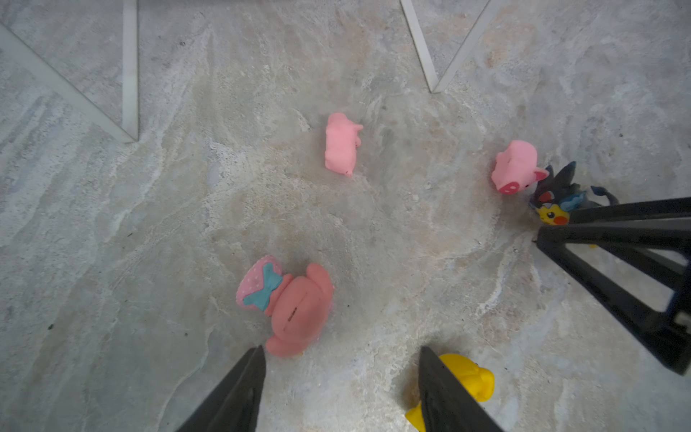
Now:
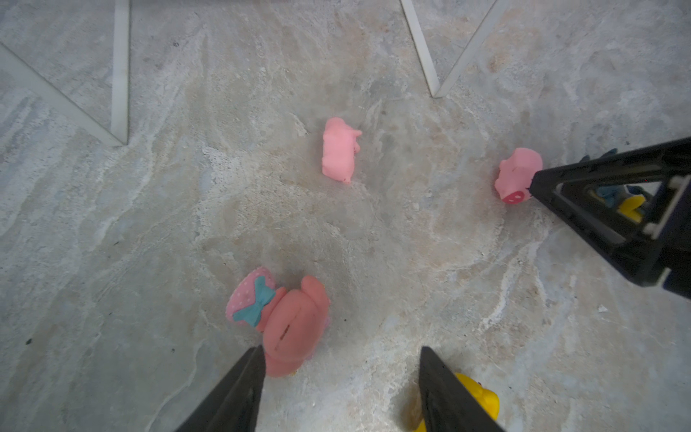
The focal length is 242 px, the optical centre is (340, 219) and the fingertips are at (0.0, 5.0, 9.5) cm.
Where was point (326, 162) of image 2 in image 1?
[329, 156]
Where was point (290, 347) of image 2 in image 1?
[297, 330]
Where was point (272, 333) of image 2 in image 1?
[280, 316]
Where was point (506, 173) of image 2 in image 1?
[502, 164]
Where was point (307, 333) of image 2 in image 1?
[312, 318]
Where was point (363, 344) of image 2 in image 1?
[366, 328]
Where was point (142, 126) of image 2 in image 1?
[152, 123]
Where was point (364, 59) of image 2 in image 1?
[365, 56]
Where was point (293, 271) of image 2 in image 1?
[298, 260]
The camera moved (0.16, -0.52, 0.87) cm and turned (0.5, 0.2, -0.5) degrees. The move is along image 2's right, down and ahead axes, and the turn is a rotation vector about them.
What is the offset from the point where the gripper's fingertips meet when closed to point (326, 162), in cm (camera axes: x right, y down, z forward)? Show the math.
In image 1: (329, 156)
Lens distortion: small
With the camera's turn undone = (329, 156) rotated by (-0.5, -0.2, 0.5) degrees = (329, 158)
Parallax in y = 158 − 162 = -4 px, too small to triangulate
Estimated depth ≈ 18.4 cm
Right of the camera ≈ -1.0 cm
Down from the camera ≈ -4.0 cm
From the fingertips = (right, down, depth) − fingertips = (-1.0, -4.0, 18.4) − (0.0, 5.0, 9.5) = (-1.0, -9.0, 8.9) cm
Would the fingertips close on that exact spot? no
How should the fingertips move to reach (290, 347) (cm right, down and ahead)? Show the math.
In image 1: (297, 330)
Lens distortion: small
With the camera's turn undone = (297, 330) rotated by (-0.5, -0.2, 0.5) degrees = (295, 332)
Parallax in y = 332 − 347 = -15 px
Pixels from centre = 332 − 219 = 113 px
Depth = (focal length × move down − pixels from centre × move ahead) / parallax = (242 × (-0.52) − 113 × 0.87) / (-15) = (-125.84 − 98.31) / (-15) = -224.15 / (-15) = 14.9 cm
Right of the camera ≈ -3.1 cm
Down from the camera ≈ 7.4 cm
From the fingertips = (right, down, depth) − fingertips = (-3.1, 7.4, 14.9) − (0.0, 5.0, 9.5) = (-3.1, 2.4, 5.4) cm
Would the fingertips close on that exact spot? no
